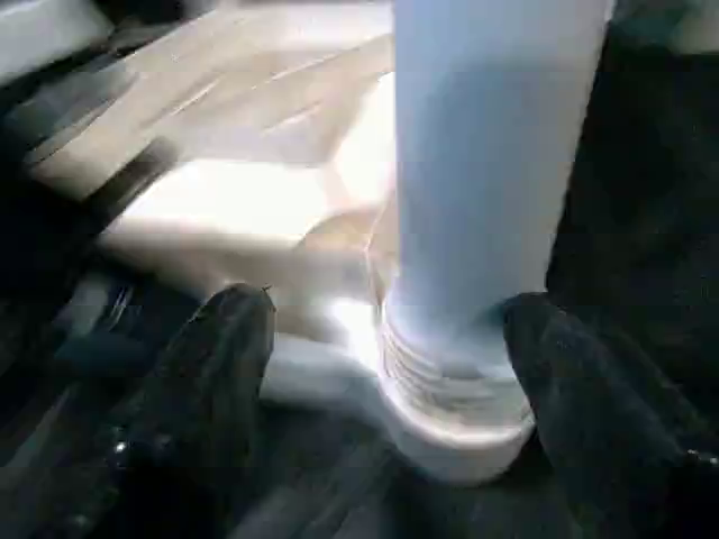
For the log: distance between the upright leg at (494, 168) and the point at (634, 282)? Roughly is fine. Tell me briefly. roughly 14cm
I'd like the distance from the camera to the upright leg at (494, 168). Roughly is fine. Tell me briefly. It's about 8cm away.
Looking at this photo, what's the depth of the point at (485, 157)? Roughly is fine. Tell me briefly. Close to 8cm.
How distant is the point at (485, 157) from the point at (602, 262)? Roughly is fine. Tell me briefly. That's roughly 14cm.
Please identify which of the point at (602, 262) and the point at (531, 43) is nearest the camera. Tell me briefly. The nearer one is the point at (531, 43).
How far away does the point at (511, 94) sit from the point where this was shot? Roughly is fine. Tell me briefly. Depth: 7cm.
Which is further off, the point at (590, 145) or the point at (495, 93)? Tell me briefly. The point at (590, 145) is further away.
